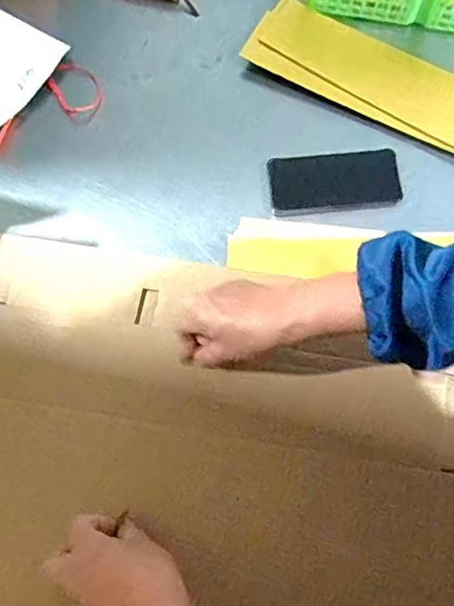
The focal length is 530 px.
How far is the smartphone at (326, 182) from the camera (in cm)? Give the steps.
Edge pixels: (268, 188), (399, 176)
Real size across the view ~ 16.3 cm
Apparent size = sqrt((399 - 268)**2 + (188 - 176)**2) = 132 px
Distance = focal length * real size / apparent size = 530 * 16.3 / 132 = 65.4 cm
